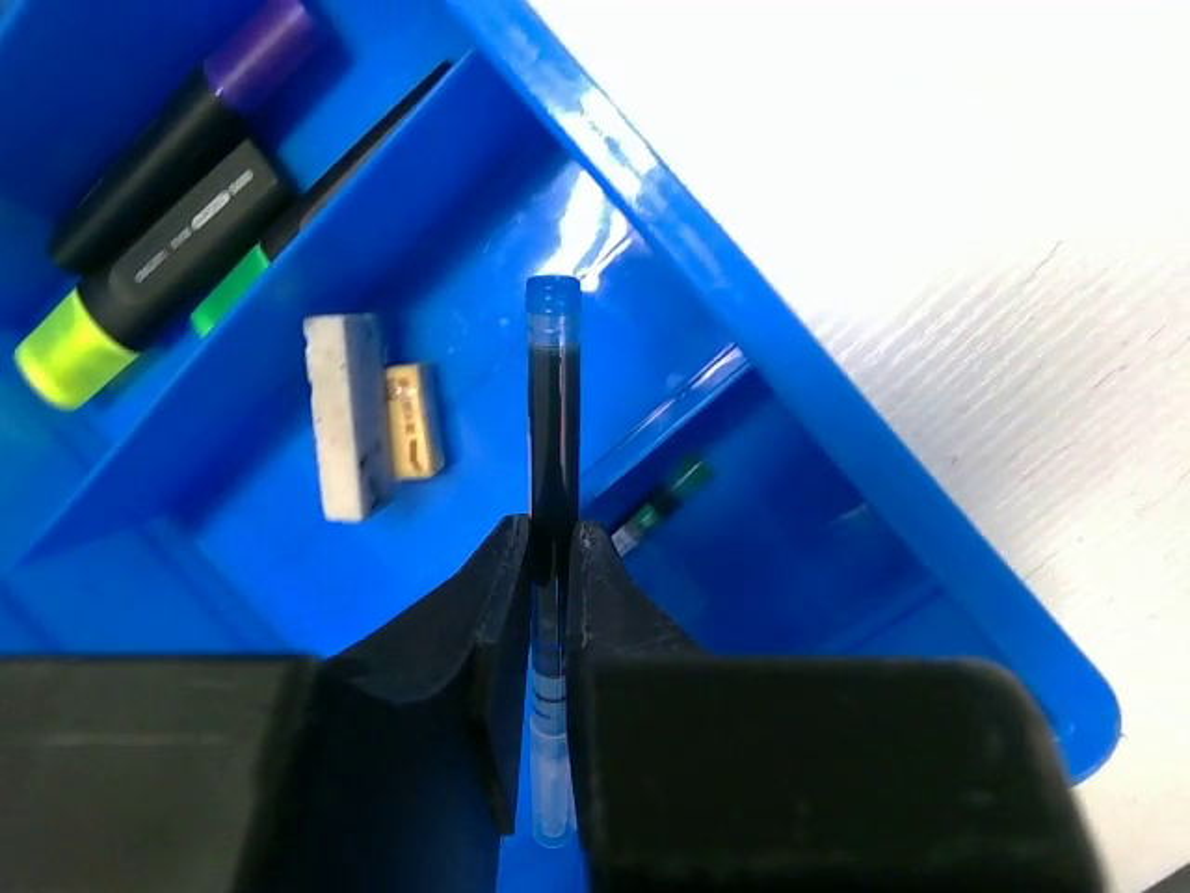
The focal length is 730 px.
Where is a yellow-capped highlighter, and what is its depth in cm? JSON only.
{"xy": [149, 298], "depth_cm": 21.2}
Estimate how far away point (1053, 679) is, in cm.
12.3
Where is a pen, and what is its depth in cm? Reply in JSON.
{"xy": [553, 402], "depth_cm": 13.2}
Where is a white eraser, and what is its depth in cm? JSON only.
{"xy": [346, 413], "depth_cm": 18.8}
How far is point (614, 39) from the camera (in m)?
0.194
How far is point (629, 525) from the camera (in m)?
0.211
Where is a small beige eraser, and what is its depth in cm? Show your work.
Position in the image: (415, 417)
Opposite edges: (404, 365), (419, 480)
Apparent size = √((419 − 404)² + (480 − 365)²) = 116 px
Physical size ≈ 3.3 cm
Distance from the camera = focal length × physical size / apparent size = 730 × 3.3 / 116 = 20.8 cm
